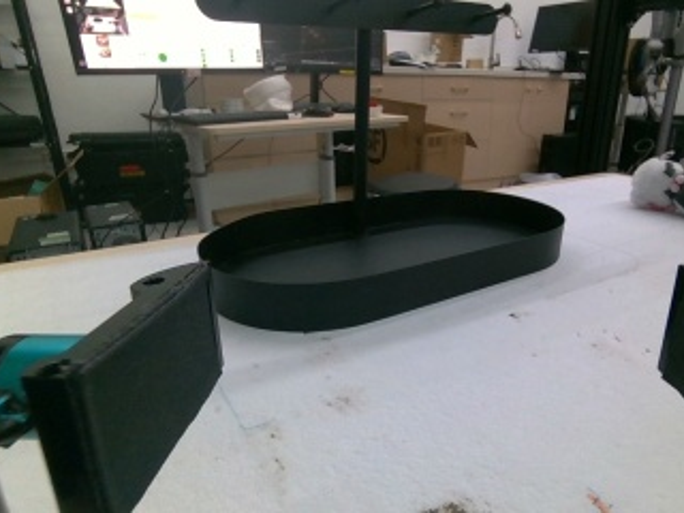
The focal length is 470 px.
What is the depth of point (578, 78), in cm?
341.1
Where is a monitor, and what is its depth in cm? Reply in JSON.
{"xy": [133, 37], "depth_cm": 140.6}
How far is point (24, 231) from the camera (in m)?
1.33
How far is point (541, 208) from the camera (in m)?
0.42
